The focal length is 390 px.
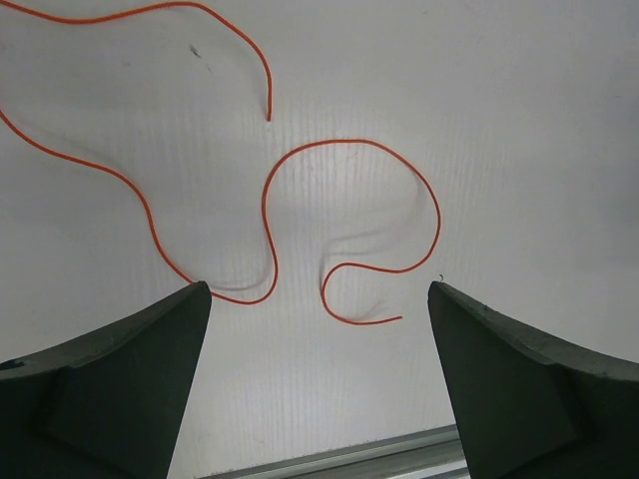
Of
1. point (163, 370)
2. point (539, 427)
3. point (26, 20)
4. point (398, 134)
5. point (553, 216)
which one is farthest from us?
point (553, 216)

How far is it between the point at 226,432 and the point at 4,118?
0.221 meters

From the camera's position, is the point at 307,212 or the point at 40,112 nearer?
the point at 40,112

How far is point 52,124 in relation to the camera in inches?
7.47

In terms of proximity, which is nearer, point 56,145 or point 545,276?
point 56,145

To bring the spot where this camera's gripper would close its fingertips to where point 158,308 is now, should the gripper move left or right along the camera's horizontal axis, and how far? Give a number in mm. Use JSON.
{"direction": "left", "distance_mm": 46}

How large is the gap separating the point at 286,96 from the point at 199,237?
93mm

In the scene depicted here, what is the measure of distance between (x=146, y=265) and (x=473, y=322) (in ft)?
0.594

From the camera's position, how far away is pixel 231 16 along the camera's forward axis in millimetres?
200

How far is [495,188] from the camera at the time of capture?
0.276 meters

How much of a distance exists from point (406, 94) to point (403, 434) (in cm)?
25.7

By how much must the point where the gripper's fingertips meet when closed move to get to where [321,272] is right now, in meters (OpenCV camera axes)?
(0.001, 0.000, 0.104)

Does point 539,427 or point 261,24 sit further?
point 261,24

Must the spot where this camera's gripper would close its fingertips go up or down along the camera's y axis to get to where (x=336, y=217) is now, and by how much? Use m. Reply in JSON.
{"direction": "up", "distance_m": 0.035}

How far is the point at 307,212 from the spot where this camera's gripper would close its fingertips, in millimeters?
98

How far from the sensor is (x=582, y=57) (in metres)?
0.269

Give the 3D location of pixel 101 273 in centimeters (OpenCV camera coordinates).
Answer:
(-12.2, 1.6, 21.4)

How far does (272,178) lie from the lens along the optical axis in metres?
0.227

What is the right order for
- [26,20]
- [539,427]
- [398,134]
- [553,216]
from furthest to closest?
1. [553,216]
2. [398,134]
3. [26,20]
4. [539,427]

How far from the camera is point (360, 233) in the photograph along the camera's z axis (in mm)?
254

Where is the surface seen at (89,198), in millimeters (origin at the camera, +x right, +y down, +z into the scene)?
(-122, -25, 203)

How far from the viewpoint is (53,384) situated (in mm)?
64

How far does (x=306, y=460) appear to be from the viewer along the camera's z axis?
0.291 metres

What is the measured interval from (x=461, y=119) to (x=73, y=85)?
0.222m

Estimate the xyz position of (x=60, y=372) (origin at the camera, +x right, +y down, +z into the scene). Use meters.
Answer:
(-0.045, 0.022, 0.067)

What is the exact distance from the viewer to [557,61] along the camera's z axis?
0.264m
